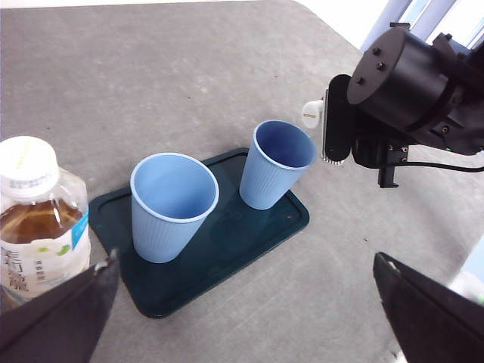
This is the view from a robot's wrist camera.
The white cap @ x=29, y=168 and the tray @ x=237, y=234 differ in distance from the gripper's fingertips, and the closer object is the white cap.
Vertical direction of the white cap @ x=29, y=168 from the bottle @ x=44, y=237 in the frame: up
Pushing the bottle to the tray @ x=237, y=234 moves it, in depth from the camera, farther
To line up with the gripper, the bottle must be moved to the right in this image.
